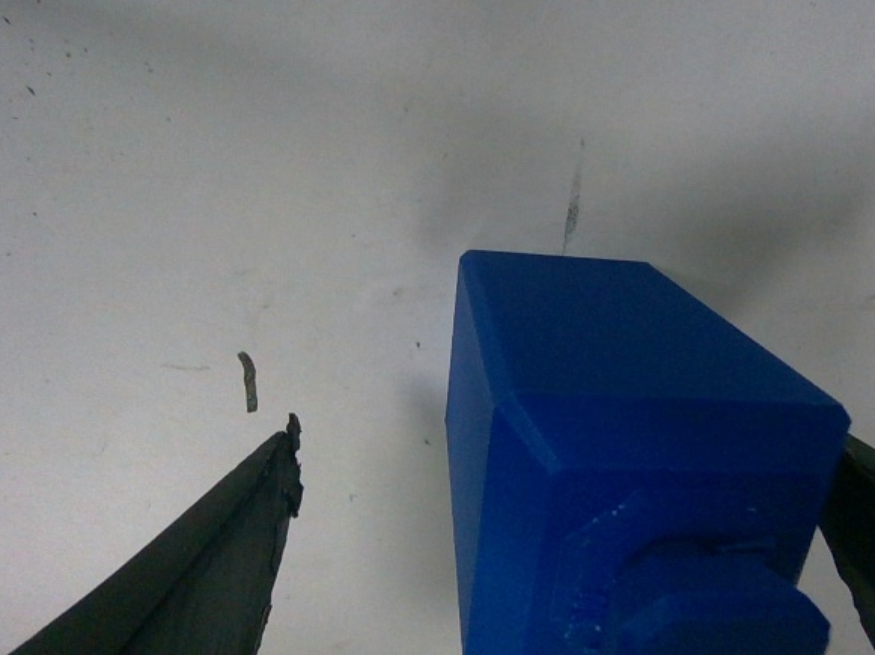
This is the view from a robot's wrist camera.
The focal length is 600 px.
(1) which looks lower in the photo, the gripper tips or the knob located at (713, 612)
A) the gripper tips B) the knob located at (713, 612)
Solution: B) the knob located at (713, 612)
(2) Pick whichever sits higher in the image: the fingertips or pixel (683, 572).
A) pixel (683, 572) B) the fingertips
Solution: B) the fingertips
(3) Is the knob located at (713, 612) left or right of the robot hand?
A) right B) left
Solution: A) right
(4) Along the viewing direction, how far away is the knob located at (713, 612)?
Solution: 0.06 m.
